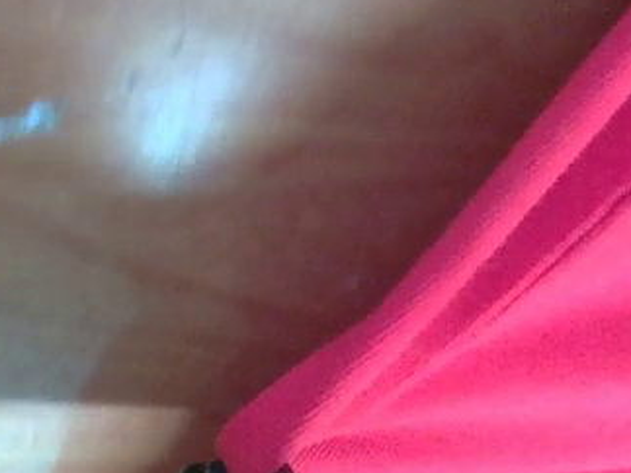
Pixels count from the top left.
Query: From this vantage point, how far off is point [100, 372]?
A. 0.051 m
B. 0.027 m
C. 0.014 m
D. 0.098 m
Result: D.
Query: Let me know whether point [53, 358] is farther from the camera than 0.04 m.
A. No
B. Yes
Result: B.
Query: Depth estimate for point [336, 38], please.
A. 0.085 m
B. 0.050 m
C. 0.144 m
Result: A.
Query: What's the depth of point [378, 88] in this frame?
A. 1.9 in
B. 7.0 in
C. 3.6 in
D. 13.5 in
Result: C.
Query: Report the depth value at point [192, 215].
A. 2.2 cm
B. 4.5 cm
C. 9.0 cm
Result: C.
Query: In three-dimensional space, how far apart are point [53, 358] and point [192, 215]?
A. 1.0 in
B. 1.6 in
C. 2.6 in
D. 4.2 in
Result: A.
